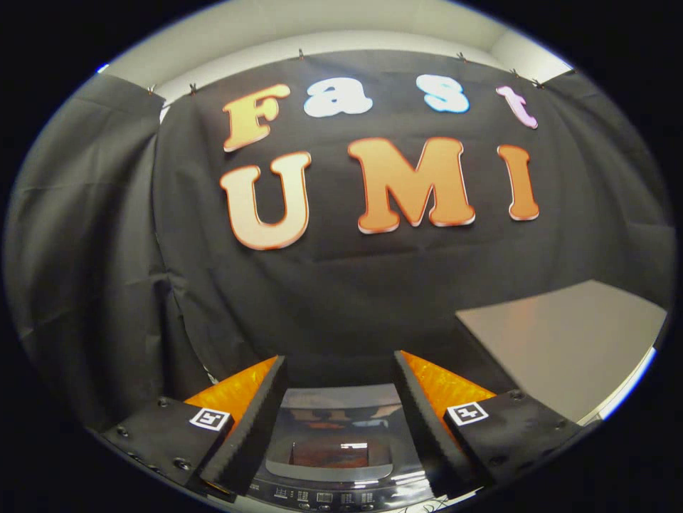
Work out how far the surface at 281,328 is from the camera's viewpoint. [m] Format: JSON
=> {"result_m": 0.771}
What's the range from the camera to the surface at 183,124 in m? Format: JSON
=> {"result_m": 0.661}
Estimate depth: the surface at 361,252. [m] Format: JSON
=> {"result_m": 0.701}
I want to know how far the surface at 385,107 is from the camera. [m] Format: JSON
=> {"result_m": 0.643}
